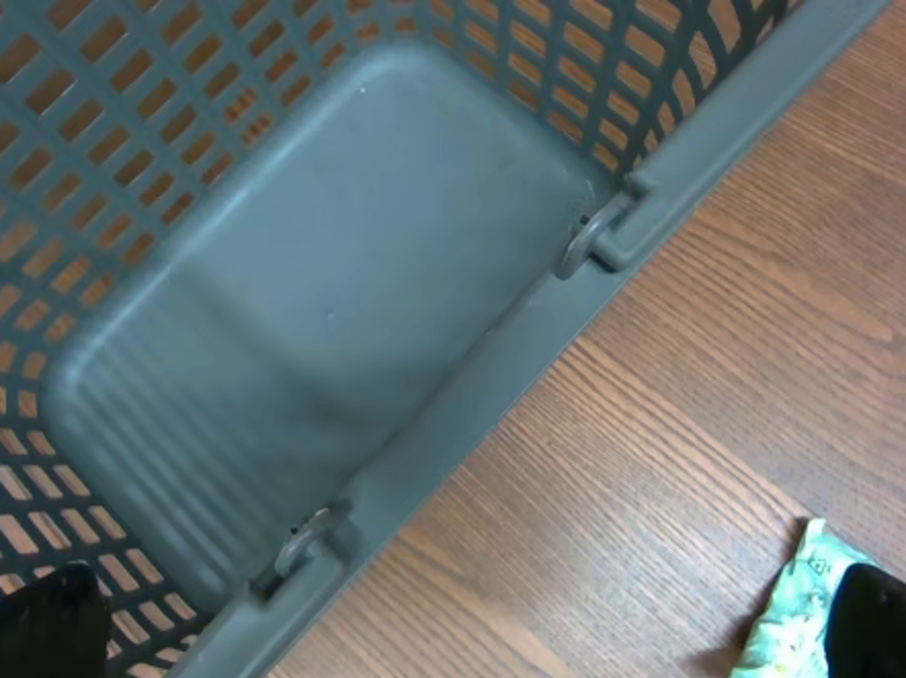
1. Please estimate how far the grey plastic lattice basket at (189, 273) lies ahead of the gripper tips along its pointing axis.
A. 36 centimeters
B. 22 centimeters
A
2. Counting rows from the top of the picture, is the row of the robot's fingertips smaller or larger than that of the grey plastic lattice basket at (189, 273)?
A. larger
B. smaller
A
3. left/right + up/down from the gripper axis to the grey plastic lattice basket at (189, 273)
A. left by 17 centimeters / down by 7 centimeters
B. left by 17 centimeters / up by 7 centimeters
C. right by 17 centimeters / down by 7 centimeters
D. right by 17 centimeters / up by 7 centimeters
A
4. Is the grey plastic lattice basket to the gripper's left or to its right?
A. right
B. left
B
